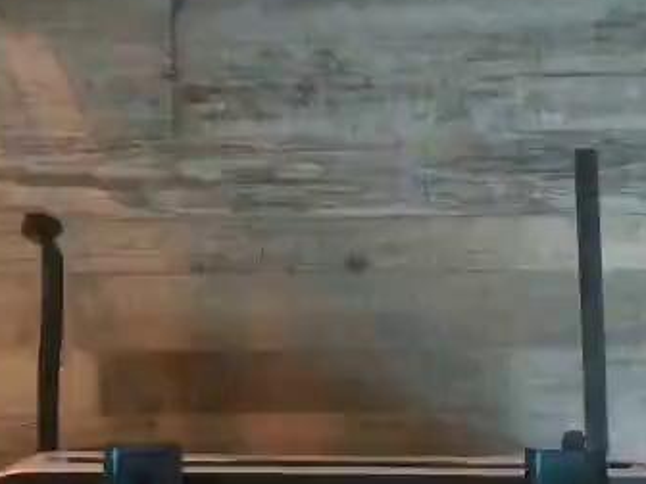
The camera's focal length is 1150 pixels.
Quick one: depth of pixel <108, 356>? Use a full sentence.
Looking through the camera, pixel <108, 356> is about 0.98m away.
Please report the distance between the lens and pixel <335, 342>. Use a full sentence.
Relative to the camera, pixel <335, 342> sits at a depth of 0.99m.
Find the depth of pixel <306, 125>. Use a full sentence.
From where the picture was taken, pixel <306, 125> is about 1.00m away.
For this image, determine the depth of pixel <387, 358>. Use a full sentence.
Along the camera's viewing axis, pixel <387, 358> is 0.99m out.
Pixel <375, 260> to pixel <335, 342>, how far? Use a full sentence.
Pixel <375, 260> and pixel <335, 342> are 0.08m apart.
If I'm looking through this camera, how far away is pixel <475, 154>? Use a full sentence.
In this image, the depth of pixel <475, 154> is roughly 1.00m.
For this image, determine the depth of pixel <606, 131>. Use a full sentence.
Relative to the camera, pixel <606, 131> sits at a depth of 1.00m.
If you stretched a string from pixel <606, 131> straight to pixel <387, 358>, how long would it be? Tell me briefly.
Straight-line distance, pixel <606, 131> to pixel <387, 358>: 0.27m.
